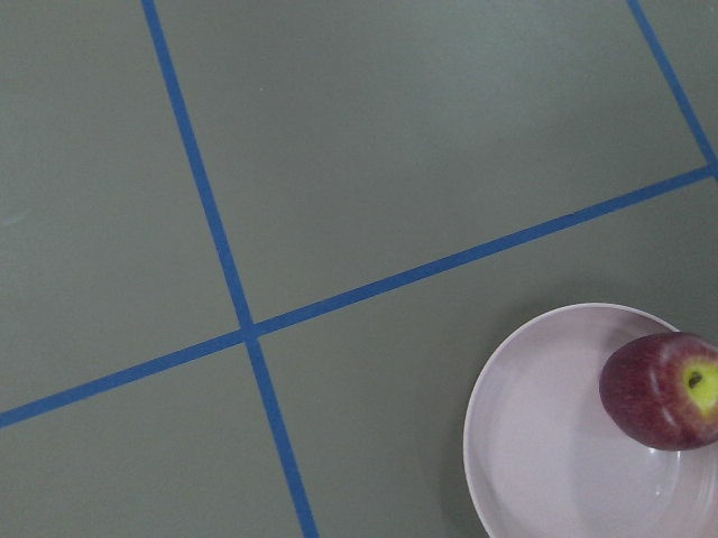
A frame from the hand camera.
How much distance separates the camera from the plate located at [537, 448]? 37.6 cm
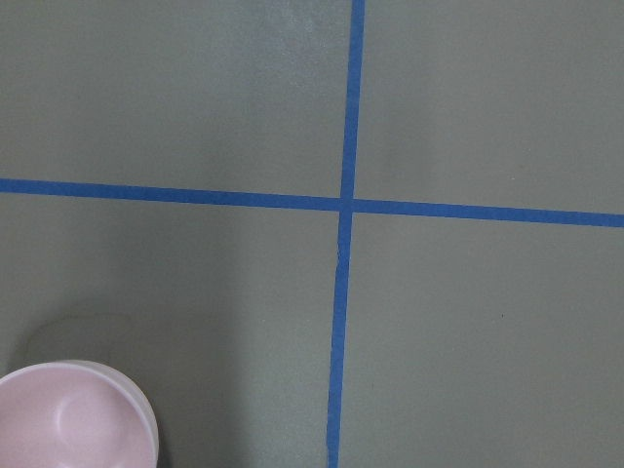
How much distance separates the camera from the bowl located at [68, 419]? 32.7 cm
